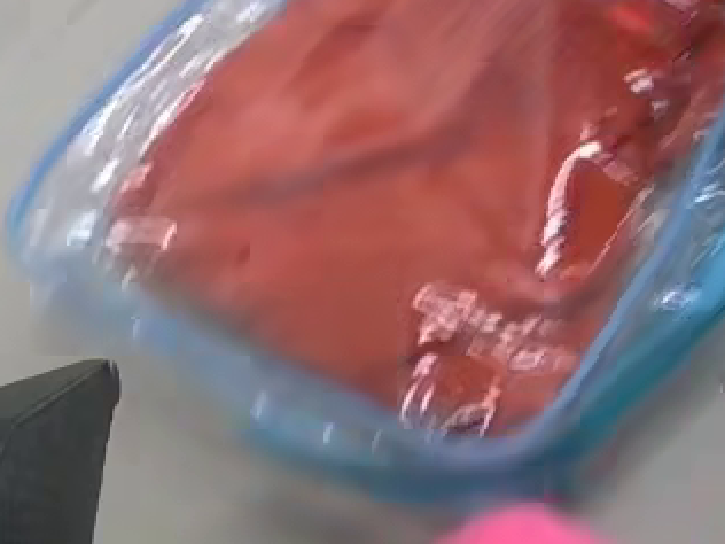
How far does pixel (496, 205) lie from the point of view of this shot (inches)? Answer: Maybe 10 in.
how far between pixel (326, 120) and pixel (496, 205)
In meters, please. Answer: approx 0.06 m
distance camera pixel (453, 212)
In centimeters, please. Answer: I'd estimate 25 cm.
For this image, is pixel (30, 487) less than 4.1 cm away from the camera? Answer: nope
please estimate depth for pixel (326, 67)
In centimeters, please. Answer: Somewhere near 29 cm.
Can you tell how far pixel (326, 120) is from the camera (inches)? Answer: Close to 11 in.
